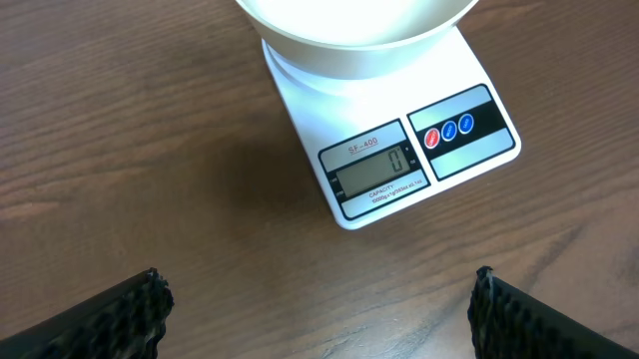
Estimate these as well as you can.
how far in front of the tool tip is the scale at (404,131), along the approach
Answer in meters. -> Around 0.162 m to go.
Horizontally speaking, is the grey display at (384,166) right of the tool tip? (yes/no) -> Yes
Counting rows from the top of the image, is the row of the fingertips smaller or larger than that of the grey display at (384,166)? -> The row number is larger for the fingertips.
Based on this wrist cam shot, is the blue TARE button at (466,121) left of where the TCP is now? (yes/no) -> No
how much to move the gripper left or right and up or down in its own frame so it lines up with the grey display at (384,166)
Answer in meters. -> You'd move 0.046 m right and 0.023 m down.
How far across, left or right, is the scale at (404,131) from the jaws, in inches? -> Looks like 2.4 in right.
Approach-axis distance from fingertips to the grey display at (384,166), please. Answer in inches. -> 5.8 in ahead.
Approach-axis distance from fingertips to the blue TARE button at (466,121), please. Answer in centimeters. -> Roughly 16.7 cm ahead of the tips.
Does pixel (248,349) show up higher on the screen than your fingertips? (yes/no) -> No.
